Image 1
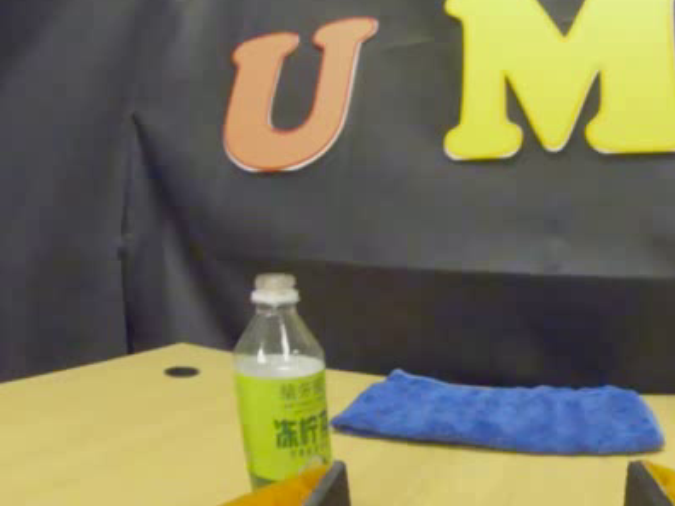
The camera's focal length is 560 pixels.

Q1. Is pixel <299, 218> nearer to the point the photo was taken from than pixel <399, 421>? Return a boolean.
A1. False

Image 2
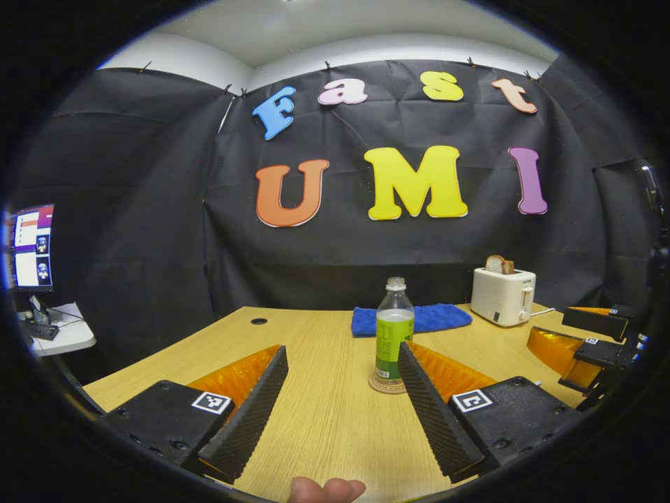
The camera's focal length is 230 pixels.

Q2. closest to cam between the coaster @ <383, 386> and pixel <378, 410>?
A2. Pixel <378, 410>.

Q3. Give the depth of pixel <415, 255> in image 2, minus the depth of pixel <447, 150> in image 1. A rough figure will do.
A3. -10 centimetres.

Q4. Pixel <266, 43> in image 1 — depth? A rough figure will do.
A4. 96 centimetres.

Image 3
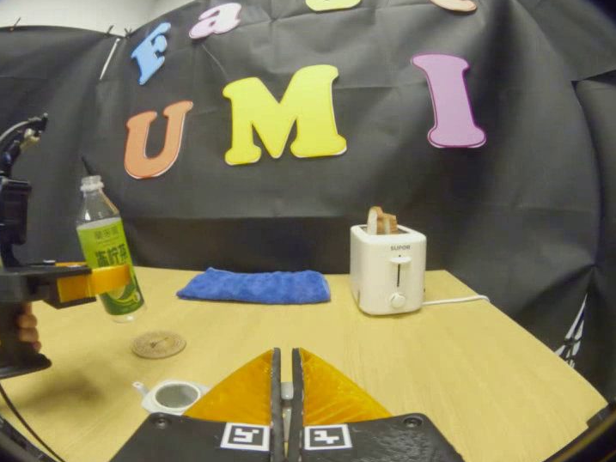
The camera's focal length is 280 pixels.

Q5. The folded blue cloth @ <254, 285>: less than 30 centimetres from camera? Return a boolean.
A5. False

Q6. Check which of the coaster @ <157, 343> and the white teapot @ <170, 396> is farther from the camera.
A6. The coaster.

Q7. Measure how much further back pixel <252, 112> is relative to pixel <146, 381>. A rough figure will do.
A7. 46 centimetres.

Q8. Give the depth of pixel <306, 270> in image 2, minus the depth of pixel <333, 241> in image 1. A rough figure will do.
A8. -12 centimetres.

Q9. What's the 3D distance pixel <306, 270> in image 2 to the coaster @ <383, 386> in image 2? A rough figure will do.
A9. 50 centimetres.

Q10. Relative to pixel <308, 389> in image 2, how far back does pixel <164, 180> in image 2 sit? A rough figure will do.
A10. 34 centimetres.

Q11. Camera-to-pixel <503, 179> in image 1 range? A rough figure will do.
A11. 69 centimetres.

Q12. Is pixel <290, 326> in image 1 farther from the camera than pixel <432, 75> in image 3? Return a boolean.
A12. False

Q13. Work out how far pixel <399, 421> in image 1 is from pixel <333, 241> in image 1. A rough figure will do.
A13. 36 centimetres.

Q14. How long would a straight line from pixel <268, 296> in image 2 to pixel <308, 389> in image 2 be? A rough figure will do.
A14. 52 centimetres.

